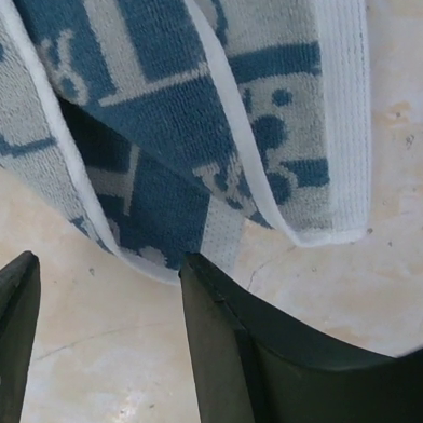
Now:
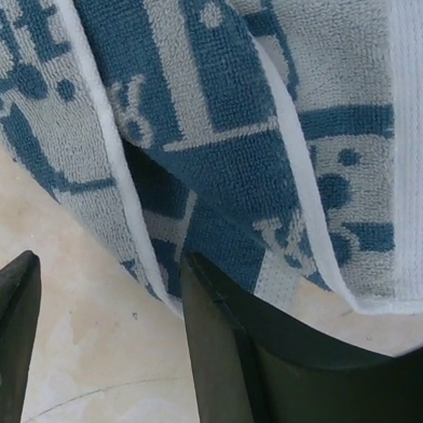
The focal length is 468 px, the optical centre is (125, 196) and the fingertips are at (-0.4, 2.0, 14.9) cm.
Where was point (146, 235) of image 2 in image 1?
[91, 191]
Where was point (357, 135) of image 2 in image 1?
[288, 75]
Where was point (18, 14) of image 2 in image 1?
out of view
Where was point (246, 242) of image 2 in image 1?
[191, 189]
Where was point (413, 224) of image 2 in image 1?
[345, 157]
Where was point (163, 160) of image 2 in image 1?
[101, 115]
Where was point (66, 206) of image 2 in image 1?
[10, 170]
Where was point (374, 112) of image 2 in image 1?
[302, 50]
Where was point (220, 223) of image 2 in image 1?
[164, 173]
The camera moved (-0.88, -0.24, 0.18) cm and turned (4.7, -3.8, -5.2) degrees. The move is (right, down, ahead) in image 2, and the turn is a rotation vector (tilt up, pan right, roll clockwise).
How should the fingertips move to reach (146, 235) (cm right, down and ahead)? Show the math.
In image 1: (91, 191)
Lens distortion: small
Corrected for the turn = (91, 191) rotated by (-4.7, 3.8, 5.2) degrees = (121, 228)
Parallax in x = 121 - 146 = -25 px
Pixels from centre = 121 - 125 = -4 px
Depth = (focal length · move right - pixels from centre · move ahead) / parallax = (468 · (-0.88) - (-4) · 0.18) / (-25) = (-411.84 - (-0.72)) / (-25) = -411.12 / (-25) = 16.4 cm
Right of the camera = (x - centre x) · depth / focal length = (146 - 125) · 16.4 / 468 = 0.7 cm
Down from the camera = (y - centre y) · depth / focal length = (235 - 196) · 16.4 / 468 = 1.4 cm
From the fingertips = (right, down, depth) - fingertips = (0.7, 1.4, 16.4) - (-0.4, 2.0, 14.9) = (1.1, -0.6, 1.5) cm
Would the fingertips close on that exact spot? maybe
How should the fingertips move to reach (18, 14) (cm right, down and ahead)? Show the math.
In image 1: out of view, so can't triangulate
Depth ≈ 14.6 cm
Right of the camera = (x - centre x) · depth / focal length = (18 - 125) · 14.6 / 468 = -3.3 cm
Down from the camera = (y - centre y) · depth / focal length = (14 - 196) · 14.6 / 468 = -5.7 cm
From the fingertips = (right, down, depth) - fingertips = (-3.3, -5.7, 14.6) - (-0.4, 2.0, 14.9) = (-2.9, -7.7, -0.3) cm
Would the fingertips close on that exact spot? no
